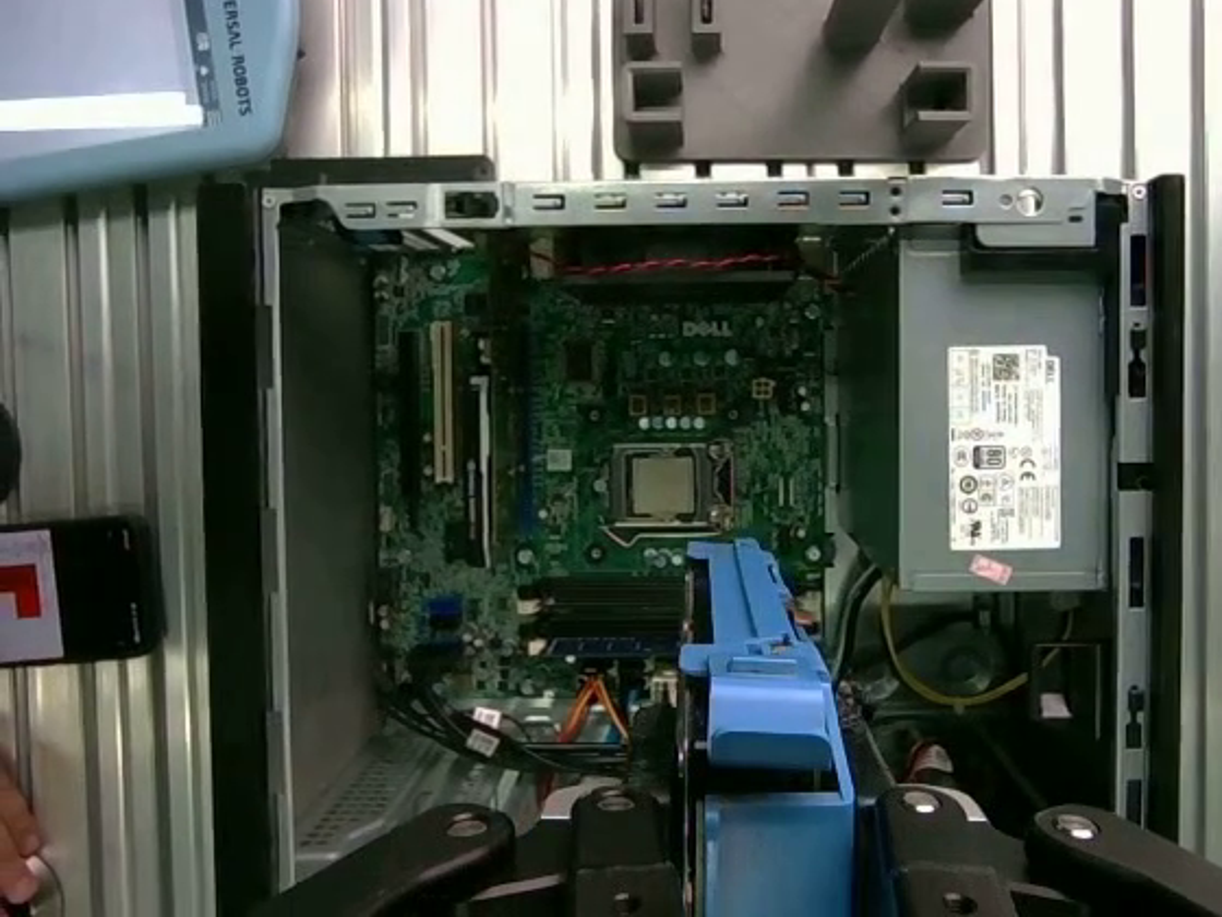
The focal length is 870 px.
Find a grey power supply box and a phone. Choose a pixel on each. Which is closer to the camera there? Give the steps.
Grey power supply box: pixel (969, 437), depth ~ 32.8 cm
Phone: pixel (68, 592), depth ~ 47.4 cm
Compare the depths: 32.8 < 47.4
Closer to the camera: grey power supply box
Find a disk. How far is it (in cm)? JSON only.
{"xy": [753, 710], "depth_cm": 13.3}
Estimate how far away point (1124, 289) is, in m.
0.316
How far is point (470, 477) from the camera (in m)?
0.398
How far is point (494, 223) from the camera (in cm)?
31.0
